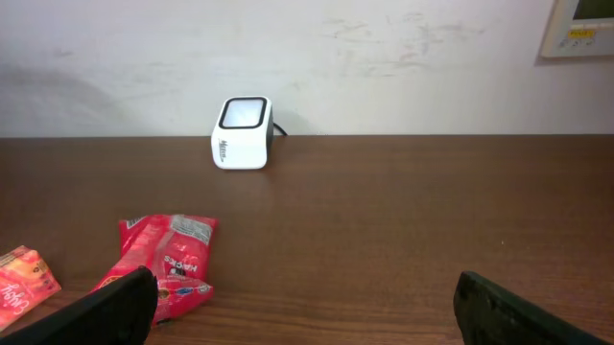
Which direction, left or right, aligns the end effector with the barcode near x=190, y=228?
left
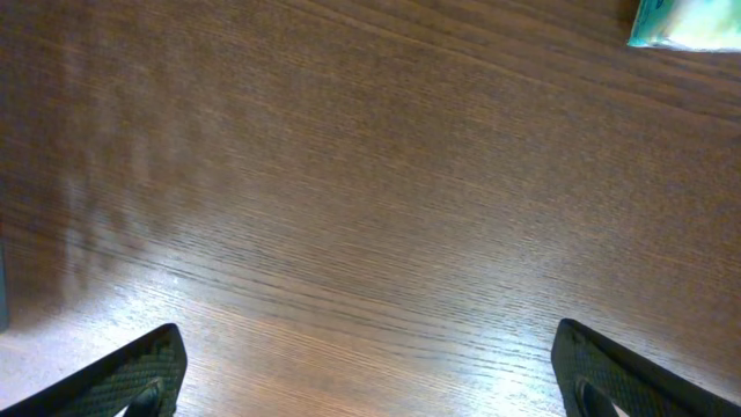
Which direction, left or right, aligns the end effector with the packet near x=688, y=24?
right
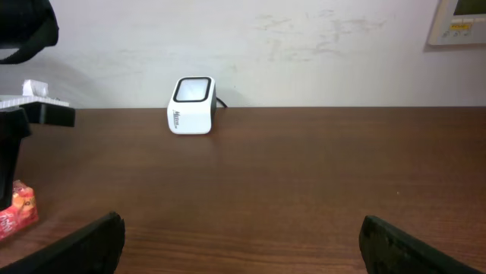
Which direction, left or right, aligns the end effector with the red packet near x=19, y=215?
left
